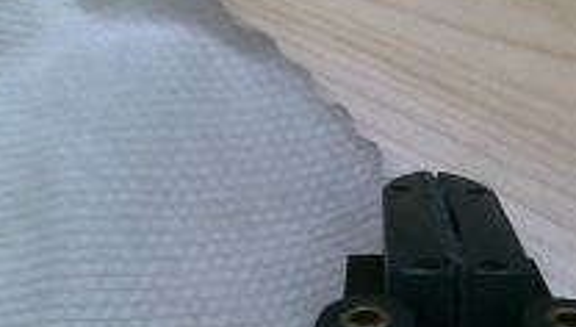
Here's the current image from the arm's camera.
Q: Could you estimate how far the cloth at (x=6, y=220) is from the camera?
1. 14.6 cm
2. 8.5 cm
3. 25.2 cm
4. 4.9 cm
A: 1. 14.6 cm
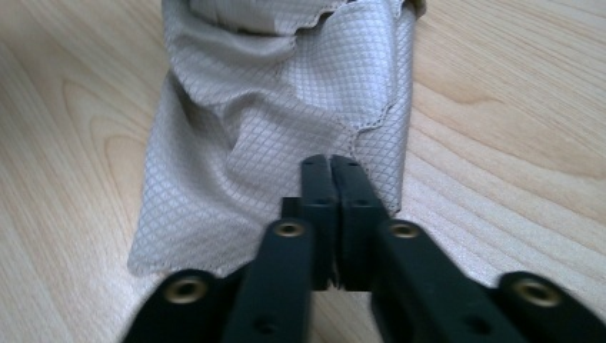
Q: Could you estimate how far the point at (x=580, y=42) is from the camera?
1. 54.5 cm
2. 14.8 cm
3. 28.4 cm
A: 2. 14.8 cm
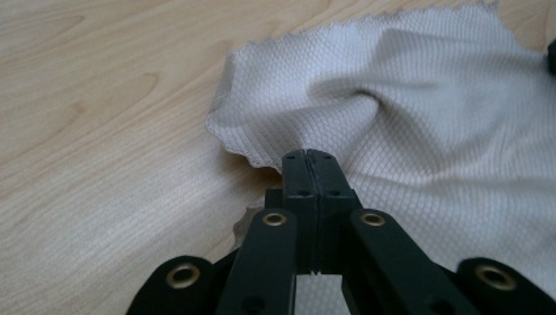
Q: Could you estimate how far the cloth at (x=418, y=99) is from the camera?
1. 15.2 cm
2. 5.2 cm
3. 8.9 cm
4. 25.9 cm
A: 1. 15.2 cm
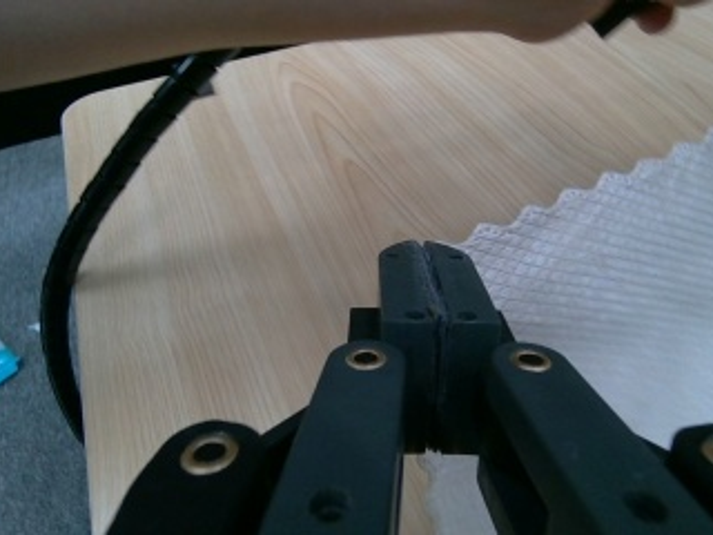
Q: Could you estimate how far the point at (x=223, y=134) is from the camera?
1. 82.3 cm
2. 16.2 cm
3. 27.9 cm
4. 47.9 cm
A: 3. 27.9 cm
